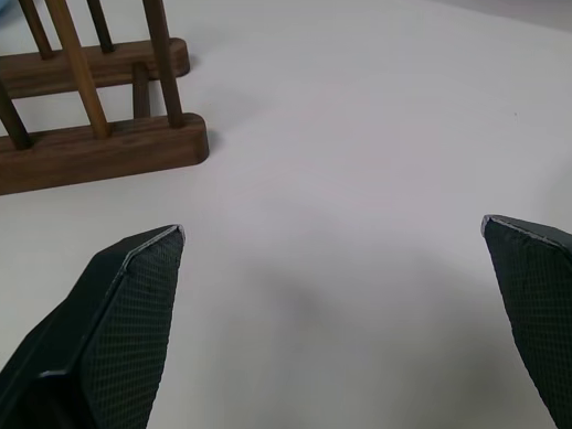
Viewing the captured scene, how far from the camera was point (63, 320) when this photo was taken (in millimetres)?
63

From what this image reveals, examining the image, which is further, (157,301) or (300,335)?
(300,335)

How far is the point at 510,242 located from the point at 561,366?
27 mm

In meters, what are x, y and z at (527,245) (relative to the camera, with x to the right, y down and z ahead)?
(0.047, 0.006, 0.083)

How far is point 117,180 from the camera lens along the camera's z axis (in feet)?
0.738

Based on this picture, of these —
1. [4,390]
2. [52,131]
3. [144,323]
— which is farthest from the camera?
[52,131]

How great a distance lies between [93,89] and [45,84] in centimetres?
11.6

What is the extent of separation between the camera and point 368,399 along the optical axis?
0.137m

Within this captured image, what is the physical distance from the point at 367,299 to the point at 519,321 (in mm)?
78

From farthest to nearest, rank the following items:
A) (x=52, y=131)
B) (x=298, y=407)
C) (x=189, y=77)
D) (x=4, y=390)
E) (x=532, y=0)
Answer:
(x=532, y=0), (x=189, y=77), (x=52, y=131), (x=298, y=407), (x=4, y=390)

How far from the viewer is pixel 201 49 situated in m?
0.334

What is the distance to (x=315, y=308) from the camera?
0.521 ft

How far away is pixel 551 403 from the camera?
7.4cm

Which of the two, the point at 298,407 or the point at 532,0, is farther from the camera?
the point at 532,0

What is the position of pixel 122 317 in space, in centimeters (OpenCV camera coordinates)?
(-2.6, 1.6, 6.9)

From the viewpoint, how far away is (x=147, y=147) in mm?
217

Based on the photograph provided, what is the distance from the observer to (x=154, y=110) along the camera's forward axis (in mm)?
260

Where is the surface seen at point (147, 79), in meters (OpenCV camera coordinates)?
(-0.089, -0.086, 0.278)

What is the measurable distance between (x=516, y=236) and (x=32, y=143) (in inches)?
8.45

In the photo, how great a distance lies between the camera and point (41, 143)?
21.2cm

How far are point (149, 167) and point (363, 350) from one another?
5.63 inches

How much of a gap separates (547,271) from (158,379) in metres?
0.075
